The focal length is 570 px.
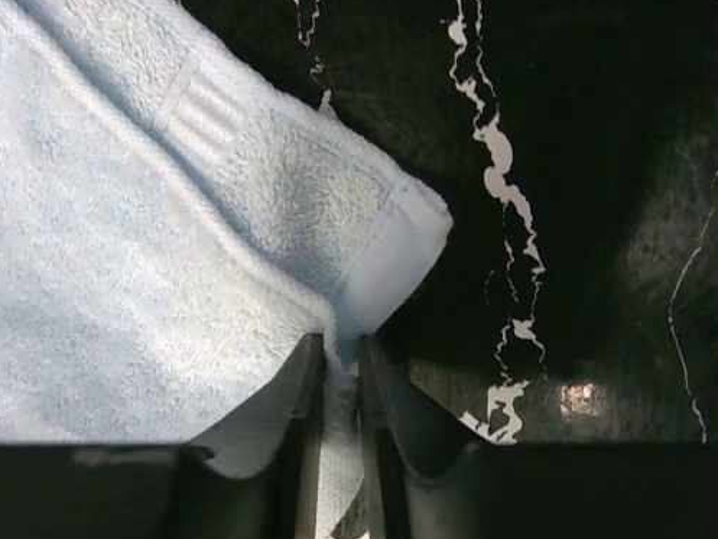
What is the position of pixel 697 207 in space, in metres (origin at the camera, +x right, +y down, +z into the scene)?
(0.072, -0.013, 0.121)

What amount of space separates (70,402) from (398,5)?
0.483 feet

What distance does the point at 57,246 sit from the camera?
16.1 cm

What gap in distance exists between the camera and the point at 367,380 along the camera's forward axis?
0.119 m

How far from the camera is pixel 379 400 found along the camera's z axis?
10.0 cm

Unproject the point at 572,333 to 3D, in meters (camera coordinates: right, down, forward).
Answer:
(0.052, 0.015, 0.138)

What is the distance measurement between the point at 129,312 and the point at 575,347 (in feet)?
0.396

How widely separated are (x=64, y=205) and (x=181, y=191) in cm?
3.9

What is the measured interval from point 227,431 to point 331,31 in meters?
0.095

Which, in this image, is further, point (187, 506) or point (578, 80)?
point (578, 80)

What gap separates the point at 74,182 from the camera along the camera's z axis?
0.154 m

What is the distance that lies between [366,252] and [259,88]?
0.048m

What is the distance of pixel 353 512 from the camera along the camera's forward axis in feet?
0.579

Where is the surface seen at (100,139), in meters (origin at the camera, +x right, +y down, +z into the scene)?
(-0.069, -0.035, 0.149)

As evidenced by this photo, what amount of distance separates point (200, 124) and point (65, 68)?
0.039 m

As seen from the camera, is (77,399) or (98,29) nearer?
(98,29)

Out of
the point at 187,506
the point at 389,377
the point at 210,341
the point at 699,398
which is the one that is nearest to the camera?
the point at 187,506

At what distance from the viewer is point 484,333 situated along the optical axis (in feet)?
0.475

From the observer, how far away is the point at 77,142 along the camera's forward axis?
5.93 inches

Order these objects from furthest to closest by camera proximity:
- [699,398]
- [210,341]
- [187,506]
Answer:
[210,341] > [699,398] > [187,506]

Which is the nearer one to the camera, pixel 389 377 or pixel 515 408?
pixel 389 377

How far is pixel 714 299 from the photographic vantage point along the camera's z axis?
126mm

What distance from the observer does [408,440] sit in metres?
0.081
